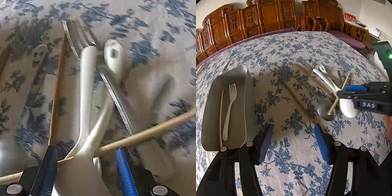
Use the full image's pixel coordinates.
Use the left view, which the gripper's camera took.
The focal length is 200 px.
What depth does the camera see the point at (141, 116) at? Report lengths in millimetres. 151 mm
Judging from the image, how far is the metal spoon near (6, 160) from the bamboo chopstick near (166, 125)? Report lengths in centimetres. 12 cm
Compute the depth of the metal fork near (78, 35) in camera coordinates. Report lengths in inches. 8 in
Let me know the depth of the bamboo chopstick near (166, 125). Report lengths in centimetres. 14 cm
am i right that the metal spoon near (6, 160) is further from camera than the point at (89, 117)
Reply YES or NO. NO
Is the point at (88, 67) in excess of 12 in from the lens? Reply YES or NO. NO
